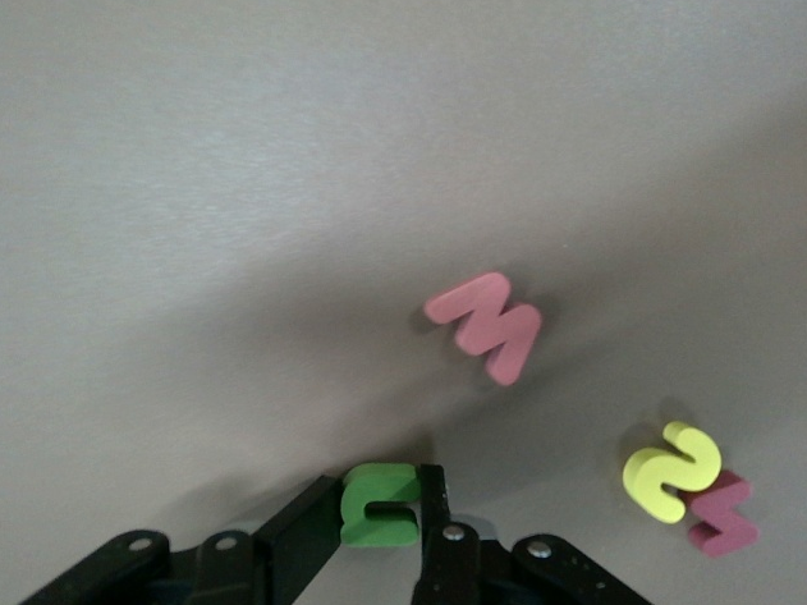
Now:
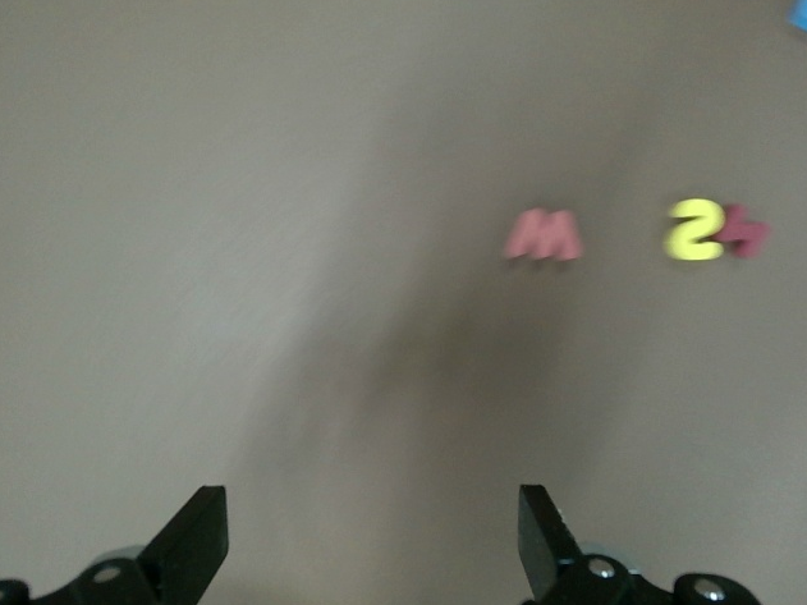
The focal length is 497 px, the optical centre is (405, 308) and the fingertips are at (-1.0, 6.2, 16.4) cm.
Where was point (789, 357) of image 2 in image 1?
out of view
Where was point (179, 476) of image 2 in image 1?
out of view
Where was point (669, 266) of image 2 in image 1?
[609, 489]
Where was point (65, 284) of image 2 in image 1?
out of view
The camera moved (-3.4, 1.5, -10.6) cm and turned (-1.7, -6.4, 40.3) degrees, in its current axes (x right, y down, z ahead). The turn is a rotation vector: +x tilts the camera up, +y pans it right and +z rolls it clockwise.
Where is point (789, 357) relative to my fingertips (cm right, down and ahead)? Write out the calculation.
Same point in image 1: out of view, so can't triangulate
Depth ~ 27.5 cm
Right of the camera ~ 21.5 cm
Down from the camera ~ 2.7 cm
From the fingertips = (right, down, depth) - fingertips = (21.5, 2.7, 27.5) - (-1.0, 6.2, 16.4) = (22.5, -3.5, 11.1) cm
Would closing now pinch that exact spot? no
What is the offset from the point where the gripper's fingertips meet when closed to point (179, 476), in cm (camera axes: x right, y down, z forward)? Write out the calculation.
Same point in image 1: out of view, so can't triangulate
Depth ~ 24.7 cm
Right of the camera = (x - centre x) * depth / focal length = (179 - 405) * 24.7 / 497 = -11.2 cm
Down from the camera = (y - centre y) * depth / focal length = (476 - 308) * 24.7 / 497 = 8.3 cm
From the fingertips = (right, down, depth) - fingertips = (-11.2, 8.3, 24.7) - (-1.0, 6.2, 16.4) = (-10.2, 2.1, 8.3) cm
Would closing now pinch that exact spot? no
